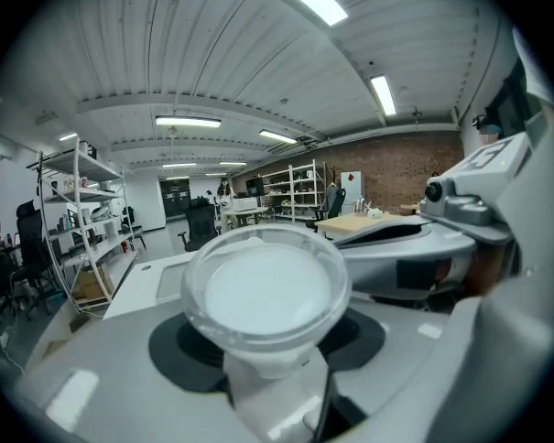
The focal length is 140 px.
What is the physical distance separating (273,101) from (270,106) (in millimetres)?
145

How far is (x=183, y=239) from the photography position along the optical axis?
1.303 m

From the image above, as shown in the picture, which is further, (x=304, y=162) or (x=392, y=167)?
(x=304, y=162)

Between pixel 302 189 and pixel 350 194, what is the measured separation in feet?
4.500

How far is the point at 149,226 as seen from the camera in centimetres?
341.7

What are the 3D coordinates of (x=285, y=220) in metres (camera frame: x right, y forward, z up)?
(0.235, 3.902, 0.040)

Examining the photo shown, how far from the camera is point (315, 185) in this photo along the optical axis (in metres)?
2.932

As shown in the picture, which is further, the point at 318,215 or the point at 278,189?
the point at 278,189

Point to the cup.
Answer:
(266, 295)

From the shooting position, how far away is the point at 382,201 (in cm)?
236.5

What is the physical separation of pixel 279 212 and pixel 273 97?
2.957 m

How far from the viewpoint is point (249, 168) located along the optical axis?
184.95 inches

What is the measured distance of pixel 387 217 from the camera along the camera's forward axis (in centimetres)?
94.2

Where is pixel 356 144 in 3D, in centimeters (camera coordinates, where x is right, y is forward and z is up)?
(168.9, 249.4, 164.1)

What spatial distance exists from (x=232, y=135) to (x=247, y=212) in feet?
6.549

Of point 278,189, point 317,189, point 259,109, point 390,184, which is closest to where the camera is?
point 259,109

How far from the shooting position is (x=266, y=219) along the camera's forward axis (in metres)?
4.002

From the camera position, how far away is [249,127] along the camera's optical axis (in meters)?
2.399
